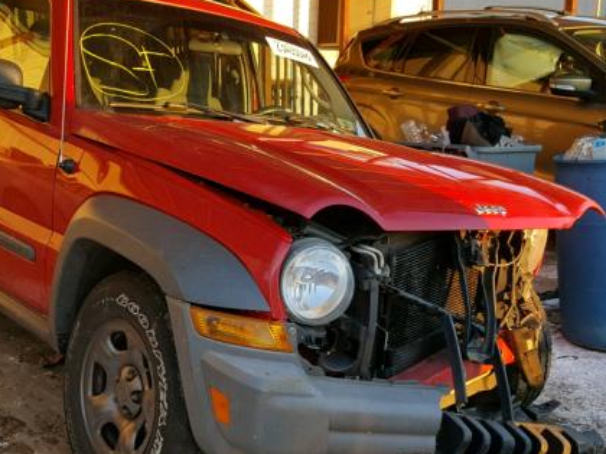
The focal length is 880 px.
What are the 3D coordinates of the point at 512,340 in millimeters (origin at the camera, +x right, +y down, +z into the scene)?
(787, 429, 3353)

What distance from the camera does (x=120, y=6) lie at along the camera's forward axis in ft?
12.5

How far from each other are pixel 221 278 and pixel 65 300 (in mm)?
947

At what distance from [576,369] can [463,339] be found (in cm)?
215

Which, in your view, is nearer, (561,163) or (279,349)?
(279,349)

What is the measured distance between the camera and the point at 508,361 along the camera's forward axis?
11.0 ft

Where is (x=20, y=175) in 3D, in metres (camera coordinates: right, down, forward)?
(-1.16, -0.21, 3.56)

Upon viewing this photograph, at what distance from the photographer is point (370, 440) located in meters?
2.58

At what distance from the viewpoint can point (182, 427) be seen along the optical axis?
8.94ft

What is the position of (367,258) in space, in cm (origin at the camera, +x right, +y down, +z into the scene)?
(20, 10, 275)

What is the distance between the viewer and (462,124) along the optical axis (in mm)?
6115

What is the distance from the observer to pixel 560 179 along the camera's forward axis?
17.2 feet

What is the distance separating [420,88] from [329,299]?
552 cm

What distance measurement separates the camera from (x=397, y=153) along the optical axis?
3523 mm

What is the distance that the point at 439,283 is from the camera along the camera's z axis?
310 cm

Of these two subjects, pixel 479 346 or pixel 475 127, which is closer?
pixel 479 346

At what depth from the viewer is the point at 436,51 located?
798 cm

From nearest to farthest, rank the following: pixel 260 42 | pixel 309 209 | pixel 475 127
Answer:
pixel 309 209 → pixel 260 42 → pixel 475 127

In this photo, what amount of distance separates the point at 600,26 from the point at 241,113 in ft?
15.4

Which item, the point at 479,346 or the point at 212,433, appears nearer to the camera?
the point at 212,433

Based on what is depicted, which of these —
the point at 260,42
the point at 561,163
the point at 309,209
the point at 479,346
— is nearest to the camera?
the point at 309,209

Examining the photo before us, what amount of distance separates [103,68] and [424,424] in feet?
6.48

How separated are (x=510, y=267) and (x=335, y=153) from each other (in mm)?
774
